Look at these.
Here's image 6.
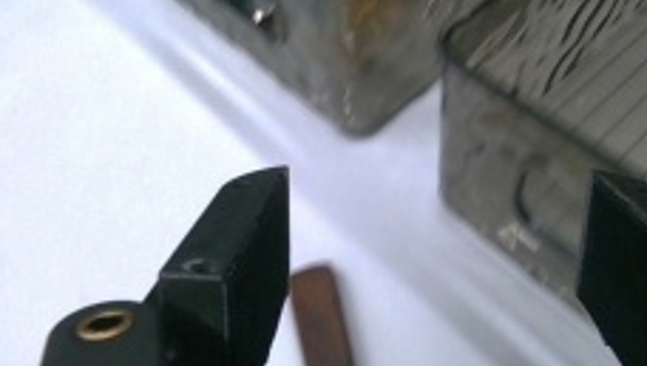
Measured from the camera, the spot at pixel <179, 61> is 28.3 cm away.
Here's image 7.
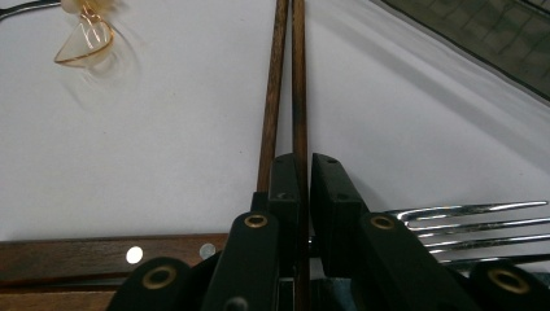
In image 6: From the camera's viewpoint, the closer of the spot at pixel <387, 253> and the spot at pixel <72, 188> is the spot at pixel <387, 253>.
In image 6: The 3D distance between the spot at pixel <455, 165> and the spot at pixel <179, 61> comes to 14.8 cm.
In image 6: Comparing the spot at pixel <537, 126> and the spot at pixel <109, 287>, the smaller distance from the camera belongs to the spot at pixel <537, 126>.
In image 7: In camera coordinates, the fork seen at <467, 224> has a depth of 10.7 cm.
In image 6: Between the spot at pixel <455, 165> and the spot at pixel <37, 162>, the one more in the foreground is the spot at pixel <455, 165>.
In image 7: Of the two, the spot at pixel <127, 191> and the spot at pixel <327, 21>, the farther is the spot at pixel <327, 21>.
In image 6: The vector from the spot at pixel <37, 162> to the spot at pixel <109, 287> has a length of 7.2 cm.
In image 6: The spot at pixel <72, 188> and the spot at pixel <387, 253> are 12.9 cm apart.
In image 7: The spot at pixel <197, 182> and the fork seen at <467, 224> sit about 10.8 cm from each other.
